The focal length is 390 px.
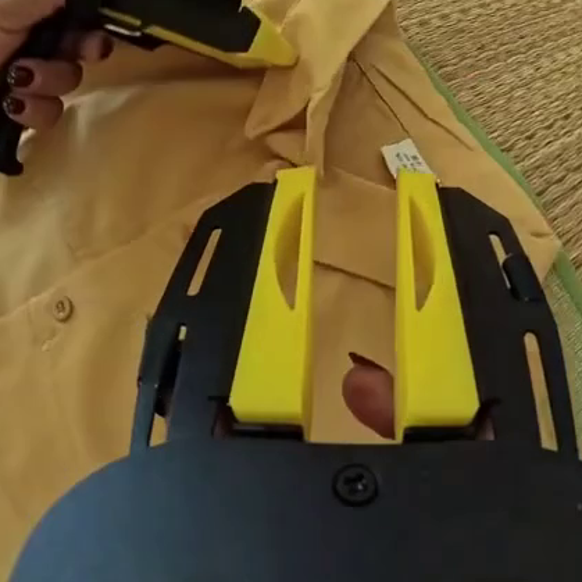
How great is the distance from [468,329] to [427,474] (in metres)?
0.032

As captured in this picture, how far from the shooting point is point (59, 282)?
0.790 feet

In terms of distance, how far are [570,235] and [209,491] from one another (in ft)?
0.956

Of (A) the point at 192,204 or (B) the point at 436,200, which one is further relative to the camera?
(A) the point at 192,204

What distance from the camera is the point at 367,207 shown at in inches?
8.28

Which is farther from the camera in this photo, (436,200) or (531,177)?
(531,177)

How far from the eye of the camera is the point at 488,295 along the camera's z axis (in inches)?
3.04

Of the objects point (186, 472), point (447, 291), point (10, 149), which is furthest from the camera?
point (10, 149)

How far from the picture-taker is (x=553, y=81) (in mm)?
252

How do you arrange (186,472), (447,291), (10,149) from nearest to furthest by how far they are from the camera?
(186,472) < (447,291) < (10,149)

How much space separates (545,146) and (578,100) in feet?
0.239

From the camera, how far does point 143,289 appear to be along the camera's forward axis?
23.6 centimetres

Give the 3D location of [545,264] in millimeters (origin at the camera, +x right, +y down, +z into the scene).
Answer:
(149, -8, 199)

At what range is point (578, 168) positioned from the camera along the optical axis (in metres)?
0.240

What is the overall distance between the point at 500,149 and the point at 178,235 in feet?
0.778

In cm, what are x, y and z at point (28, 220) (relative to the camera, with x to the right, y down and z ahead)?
(-19.0, -3.8, 24.7)

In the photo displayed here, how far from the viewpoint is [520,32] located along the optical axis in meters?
0.260

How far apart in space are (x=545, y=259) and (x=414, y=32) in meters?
0.218

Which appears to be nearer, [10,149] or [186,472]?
[186,472]

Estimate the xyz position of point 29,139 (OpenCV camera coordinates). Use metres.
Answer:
(-0.206, -0.099, 0.250)

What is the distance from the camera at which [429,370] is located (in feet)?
0.226

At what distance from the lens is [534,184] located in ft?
0.790

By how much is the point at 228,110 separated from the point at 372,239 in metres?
0.133
